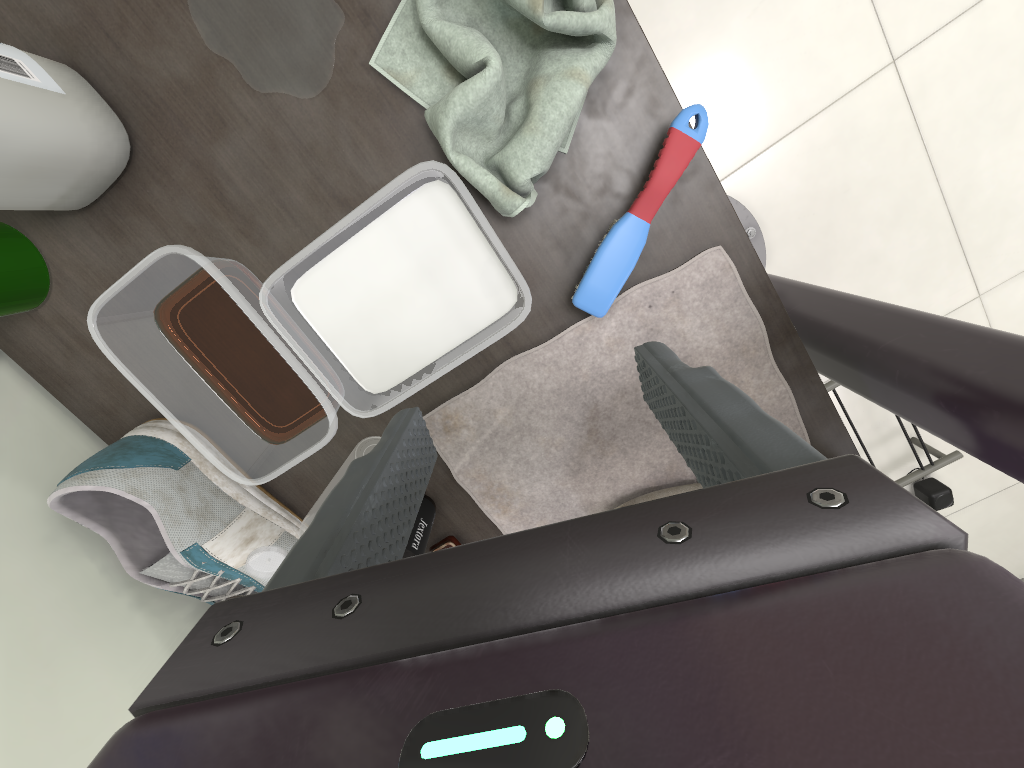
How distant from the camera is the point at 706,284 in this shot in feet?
1.29

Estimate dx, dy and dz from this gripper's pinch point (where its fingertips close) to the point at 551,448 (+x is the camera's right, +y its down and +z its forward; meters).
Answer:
(0.031, 0.056, 0.268)

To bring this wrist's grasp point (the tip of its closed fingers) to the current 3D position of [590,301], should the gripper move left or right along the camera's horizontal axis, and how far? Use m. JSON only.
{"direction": "right", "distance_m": 0.056}

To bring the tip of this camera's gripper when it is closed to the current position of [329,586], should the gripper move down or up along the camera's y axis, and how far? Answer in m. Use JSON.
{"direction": "down", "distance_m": 0.026}

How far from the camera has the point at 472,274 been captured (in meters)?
0.36

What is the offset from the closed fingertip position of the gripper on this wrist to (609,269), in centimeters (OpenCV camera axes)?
(6.9, -9.8, 17.7)

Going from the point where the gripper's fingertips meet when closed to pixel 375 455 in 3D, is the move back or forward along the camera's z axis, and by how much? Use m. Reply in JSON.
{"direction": "back", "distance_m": 0.037}

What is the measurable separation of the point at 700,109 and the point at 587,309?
159 millimetres

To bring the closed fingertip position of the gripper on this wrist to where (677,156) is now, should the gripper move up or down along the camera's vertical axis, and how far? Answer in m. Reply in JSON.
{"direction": "up", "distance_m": 0.170}

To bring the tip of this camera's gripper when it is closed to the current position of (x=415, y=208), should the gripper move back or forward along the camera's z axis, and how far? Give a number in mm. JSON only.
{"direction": "forward", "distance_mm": 159}

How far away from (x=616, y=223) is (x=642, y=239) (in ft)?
0.08

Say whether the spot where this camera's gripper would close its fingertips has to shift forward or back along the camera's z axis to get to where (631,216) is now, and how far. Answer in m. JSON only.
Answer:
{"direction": "forward", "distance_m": 0.163}

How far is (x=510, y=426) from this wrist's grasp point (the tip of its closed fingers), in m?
0.26

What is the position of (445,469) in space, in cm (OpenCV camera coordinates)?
(-6.8, 8.7, 46.6)

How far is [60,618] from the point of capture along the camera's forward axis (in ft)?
1.21

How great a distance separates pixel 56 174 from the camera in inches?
12.81

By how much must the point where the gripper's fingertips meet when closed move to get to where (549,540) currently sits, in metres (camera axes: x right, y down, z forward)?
(-0.002, 0.016, -0.115)

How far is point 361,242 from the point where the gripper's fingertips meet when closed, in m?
0.24

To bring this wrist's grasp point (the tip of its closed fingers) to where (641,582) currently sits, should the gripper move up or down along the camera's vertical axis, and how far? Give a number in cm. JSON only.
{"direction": "down", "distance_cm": 1.7}

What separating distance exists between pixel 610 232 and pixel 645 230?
2.6cm
